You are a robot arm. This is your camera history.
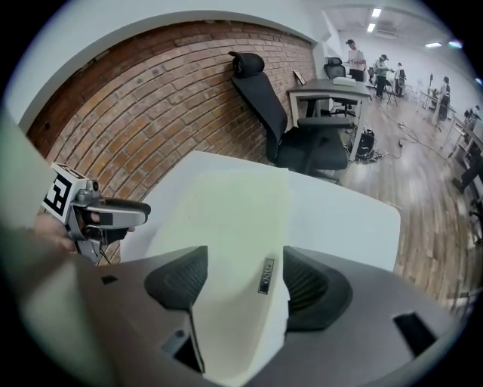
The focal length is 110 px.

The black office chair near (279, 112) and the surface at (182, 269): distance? ~0.990m
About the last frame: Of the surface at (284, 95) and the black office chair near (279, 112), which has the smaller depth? the black office chair near (279, 112)
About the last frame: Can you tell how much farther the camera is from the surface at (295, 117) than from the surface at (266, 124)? ~0.545m
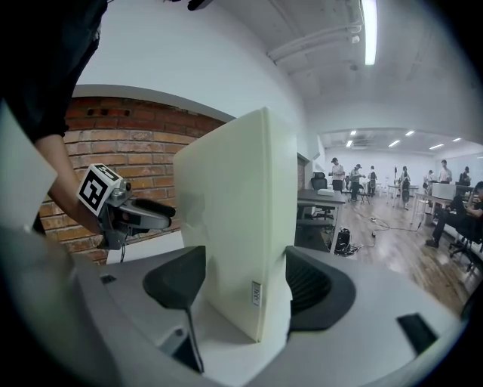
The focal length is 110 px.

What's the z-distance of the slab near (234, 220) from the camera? ~0.085m
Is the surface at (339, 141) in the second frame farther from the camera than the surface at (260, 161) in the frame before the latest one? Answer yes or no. yes
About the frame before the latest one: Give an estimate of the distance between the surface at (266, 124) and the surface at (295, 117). ~0.873m
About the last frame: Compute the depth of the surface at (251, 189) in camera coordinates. ~0.075m
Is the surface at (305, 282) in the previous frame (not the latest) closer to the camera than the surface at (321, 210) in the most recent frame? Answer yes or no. yes
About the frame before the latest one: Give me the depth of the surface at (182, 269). ~0.061m
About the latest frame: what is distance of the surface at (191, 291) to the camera ~0.062m
